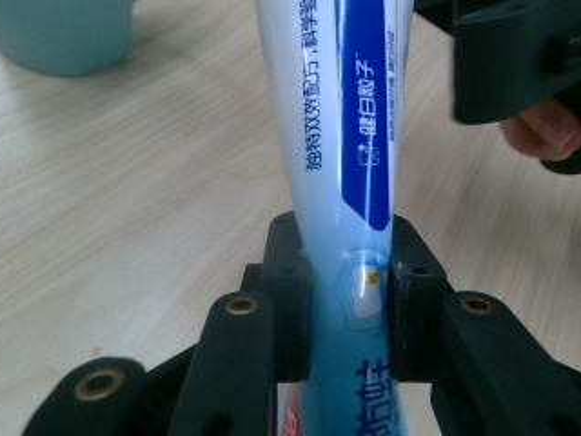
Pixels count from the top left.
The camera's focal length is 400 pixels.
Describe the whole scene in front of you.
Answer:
Your black gripper jaws are closed around a shiny blue and white tube printed with Chinese characters, over a light wood-grain surface. A teal, cup-like object is partly visible in the top left corner. On the right, part of a hand's fingers can be seen next to another black piece of equipment.
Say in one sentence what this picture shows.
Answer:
A black gripper is holding a blue and white tube with Chinese writing on it above a light wood-grain surface.
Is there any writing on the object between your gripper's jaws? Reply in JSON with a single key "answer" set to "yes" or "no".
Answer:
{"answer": "yes"}
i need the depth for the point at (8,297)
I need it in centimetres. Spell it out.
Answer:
Sixteen centimetres
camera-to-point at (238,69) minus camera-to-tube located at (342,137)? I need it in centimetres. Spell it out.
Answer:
Nineteen centimetres
